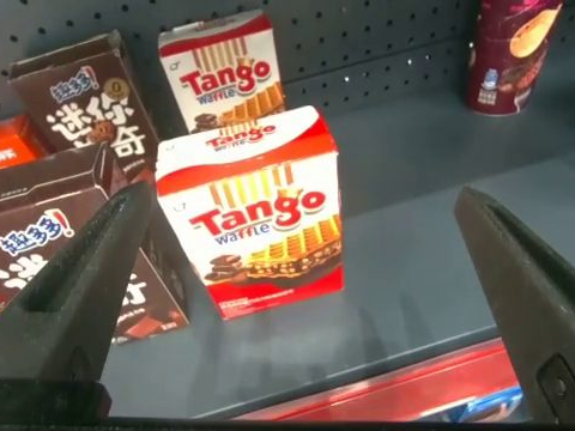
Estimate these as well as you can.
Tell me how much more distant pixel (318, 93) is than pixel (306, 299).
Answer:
5.1 inches
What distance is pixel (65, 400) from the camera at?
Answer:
2.7 inches
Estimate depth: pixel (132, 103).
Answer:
13.3 inches
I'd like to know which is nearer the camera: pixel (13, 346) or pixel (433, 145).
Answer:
Pixel (13, 346)
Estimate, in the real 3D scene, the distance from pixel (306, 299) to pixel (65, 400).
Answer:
9.6 inches
